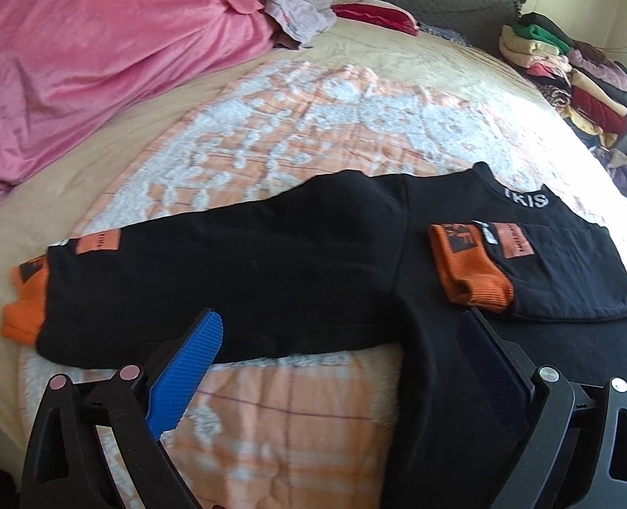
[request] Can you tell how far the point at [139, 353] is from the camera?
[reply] 15.4cm
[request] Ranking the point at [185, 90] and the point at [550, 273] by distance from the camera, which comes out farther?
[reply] the point at [185, 90]
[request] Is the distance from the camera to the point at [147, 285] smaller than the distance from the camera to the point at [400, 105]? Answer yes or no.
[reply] yes
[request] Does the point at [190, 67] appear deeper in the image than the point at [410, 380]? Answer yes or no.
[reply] yes
